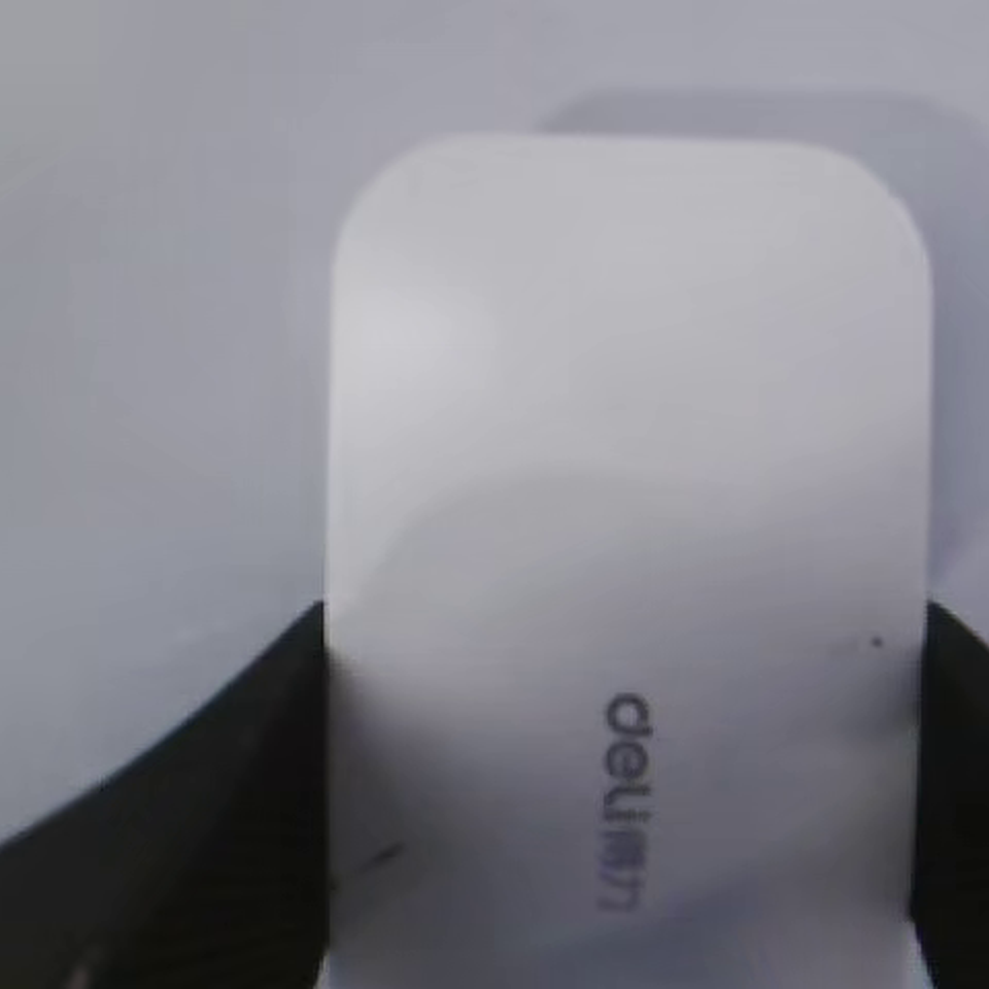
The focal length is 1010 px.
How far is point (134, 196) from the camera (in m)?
0.122
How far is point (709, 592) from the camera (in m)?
0.106
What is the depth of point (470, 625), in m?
0.105
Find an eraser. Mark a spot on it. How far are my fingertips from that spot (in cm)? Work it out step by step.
Where the fingertips would meet: at (621, 669), depth ≈ 12.1 cm
Eraser: at (627, 559), depth ≈ 10.6 cm
Forward = object depth − fingertip depth = 10.6 − 12.1 = -1.5 cm
Right of the fingertips ≈ 0.1 cm
Down from the fingertips ≈ -1.5 cm
Distance = √(forward² + right² + down²) = √((-1.5)² + 0.1² + (-1.5)²) = 2.1 cm
